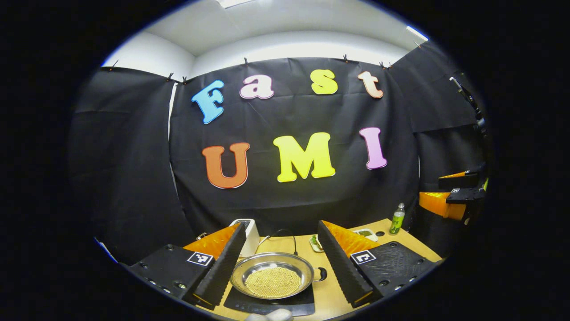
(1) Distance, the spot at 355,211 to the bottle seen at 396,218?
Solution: About 326 mm
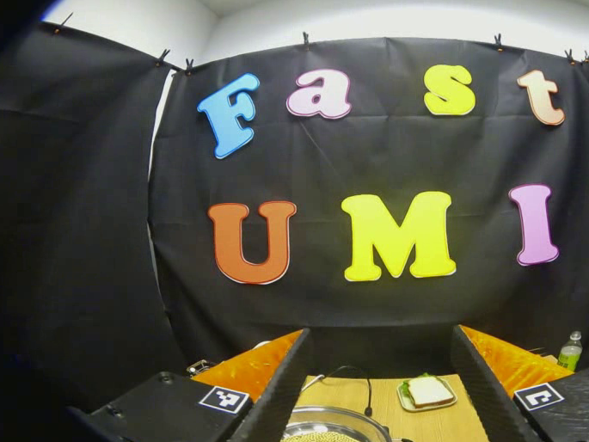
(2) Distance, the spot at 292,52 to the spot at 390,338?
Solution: About 1172 mm
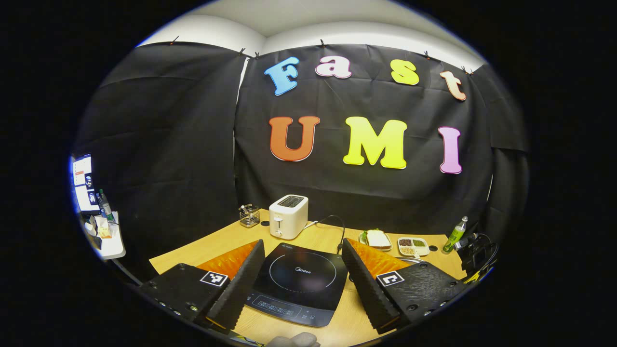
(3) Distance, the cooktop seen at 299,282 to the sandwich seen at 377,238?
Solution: About 381 mm
